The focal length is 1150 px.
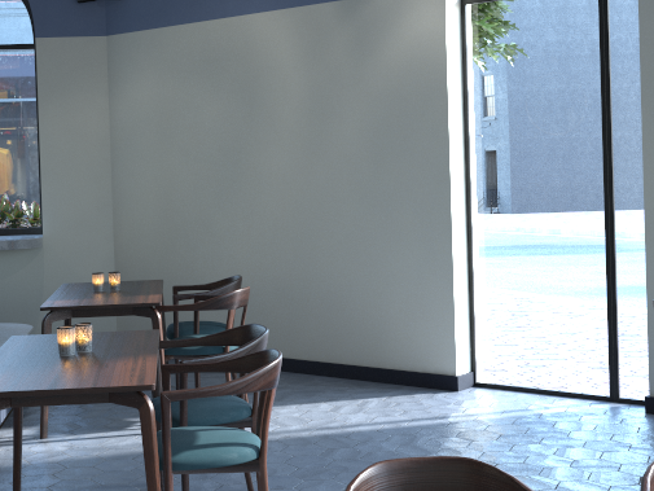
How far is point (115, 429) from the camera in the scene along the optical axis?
22.2 ft

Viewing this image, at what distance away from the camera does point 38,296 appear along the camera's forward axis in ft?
31.5

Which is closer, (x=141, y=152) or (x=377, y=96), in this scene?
(x=377, y=96)

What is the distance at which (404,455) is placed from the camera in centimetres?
605

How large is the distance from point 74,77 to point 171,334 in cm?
306

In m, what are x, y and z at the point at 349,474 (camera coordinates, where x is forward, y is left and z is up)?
(5.69, -0.10, -1.12)

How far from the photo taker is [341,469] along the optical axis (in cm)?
579

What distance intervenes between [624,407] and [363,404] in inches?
62.2

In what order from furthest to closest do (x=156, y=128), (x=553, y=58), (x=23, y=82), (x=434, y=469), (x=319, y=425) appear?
1. (x=23, y=82)
2. (x=156, y=128)
3. (x=553, y=58)
4. (x=319, y=425)
5. (x=434, y=469)

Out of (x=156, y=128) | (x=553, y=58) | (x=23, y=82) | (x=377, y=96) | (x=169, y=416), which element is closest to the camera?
(x=169, y=416)

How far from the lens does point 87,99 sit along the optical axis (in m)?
9.55

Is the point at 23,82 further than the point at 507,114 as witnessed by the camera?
Yes

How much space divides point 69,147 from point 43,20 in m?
1.09

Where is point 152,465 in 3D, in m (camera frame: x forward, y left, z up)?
(4.08, 0.62, -0.78)

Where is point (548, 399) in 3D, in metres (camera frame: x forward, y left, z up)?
(7.38, -1.39, -0.96)

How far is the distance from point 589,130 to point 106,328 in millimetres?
4508

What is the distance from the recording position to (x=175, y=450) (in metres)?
4.28

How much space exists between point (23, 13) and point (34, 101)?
2.57 ft

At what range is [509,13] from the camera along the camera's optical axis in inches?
295

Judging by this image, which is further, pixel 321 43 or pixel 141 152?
pixel 141 152

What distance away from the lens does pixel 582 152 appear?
728 cm

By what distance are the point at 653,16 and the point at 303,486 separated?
340cm

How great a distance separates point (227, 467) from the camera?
4366 mm
